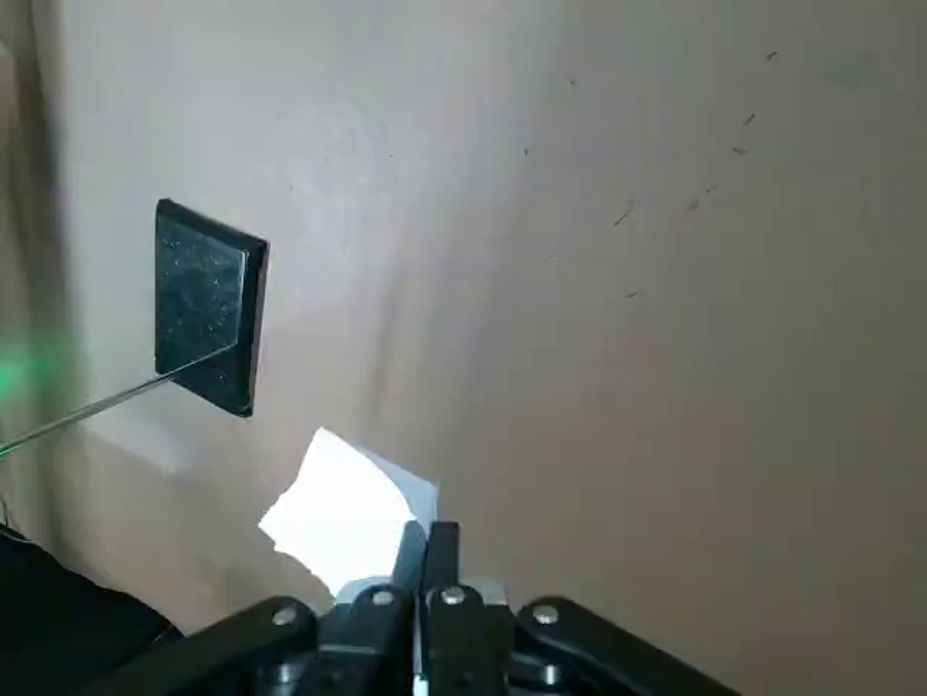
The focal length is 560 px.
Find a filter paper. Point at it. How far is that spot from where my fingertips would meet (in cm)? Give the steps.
Where the fingertips would meet: pixel (434, 547), depth ~ 15.6 cm
Filter paper: pixel (348, 506), depth ~ 17.5 cm
Ahead = object depth - fingertip depth = 17.5 - 15.6 = 1.9 cm
Right of the fingertips ~ -2.8 cm
Down from the fingertips ~ -0.6 cm
Distance = sqrt(ahead**2 + right**2 + down**2) = sqrt(1.9**2 + (-2.8)**2 + (-0.6)**2) = 3.4 cm
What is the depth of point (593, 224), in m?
0.41
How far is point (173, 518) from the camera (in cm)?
76.3
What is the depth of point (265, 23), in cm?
46.3
